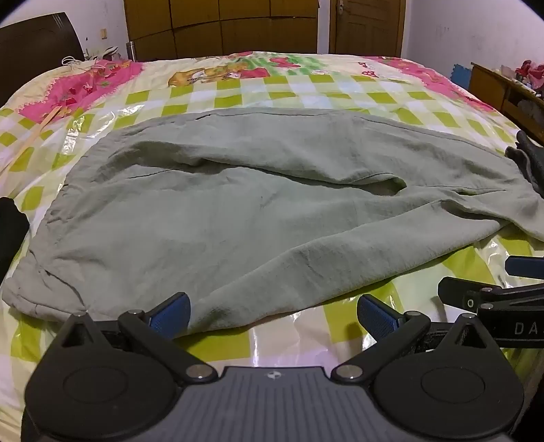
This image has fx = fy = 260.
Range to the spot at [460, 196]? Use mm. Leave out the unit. 250
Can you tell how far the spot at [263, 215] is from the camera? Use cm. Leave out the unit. 22.0
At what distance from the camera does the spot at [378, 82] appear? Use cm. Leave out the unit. 54.3
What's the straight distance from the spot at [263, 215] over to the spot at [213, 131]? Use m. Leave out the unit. 0.180
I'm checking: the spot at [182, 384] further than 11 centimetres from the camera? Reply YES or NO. NO
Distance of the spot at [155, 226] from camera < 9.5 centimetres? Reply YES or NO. NO
